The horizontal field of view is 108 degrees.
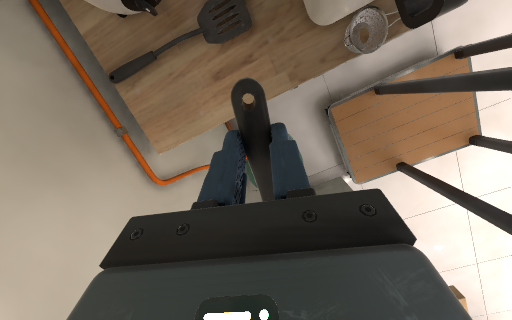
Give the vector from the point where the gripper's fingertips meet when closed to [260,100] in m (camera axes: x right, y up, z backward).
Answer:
(0.002, 0.025, 0.027)

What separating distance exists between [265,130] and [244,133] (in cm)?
1.6

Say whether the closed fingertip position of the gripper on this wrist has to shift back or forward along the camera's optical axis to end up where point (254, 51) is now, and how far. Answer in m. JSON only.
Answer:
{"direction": "forward", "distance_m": 0.226}

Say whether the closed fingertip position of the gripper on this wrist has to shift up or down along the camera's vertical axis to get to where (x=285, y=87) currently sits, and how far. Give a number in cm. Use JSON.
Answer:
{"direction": "up", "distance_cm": 13.8}

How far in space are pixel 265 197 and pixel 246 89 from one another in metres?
0.104

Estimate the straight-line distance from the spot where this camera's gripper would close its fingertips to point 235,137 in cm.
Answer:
2.4

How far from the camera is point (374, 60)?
1.146 m

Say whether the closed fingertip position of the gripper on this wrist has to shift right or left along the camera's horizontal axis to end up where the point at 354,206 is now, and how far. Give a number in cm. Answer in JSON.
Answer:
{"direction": "right", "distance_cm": 3.0}

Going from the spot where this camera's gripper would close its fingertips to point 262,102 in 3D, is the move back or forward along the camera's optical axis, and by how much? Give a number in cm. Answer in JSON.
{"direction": "back", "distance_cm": 2.5}

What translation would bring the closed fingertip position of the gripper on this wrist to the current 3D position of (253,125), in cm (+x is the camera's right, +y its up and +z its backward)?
(-0.3, 1.0, 1.8)

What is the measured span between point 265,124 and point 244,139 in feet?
0.065

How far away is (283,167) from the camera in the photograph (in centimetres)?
9.7

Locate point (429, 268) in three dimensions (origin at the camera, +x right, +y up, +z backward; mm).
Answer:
(40, -25, -43)

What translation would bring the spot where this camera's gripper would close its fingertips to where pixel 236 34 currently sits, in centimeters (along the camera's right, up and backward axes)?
(-4.0, 23.0, -21.2)

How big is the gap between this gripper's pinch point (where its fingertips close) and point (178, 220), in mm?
97

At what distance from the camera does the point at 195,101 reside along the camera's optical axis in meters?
0.419

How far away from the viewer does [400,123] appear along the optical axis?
3.661 ft

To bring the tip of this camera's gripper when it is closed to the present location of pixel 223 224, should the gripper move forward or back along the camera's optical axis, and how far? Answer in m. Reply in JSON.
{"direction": "back", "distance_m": 0.089}

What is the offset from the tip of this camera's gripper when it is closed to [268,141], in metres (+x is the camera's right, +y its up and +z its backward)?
(0.008, -0.001, 0.008)

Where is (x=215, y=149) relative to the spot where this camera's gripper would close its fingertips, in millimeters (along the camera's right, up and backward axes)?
(-202, 37, -771)
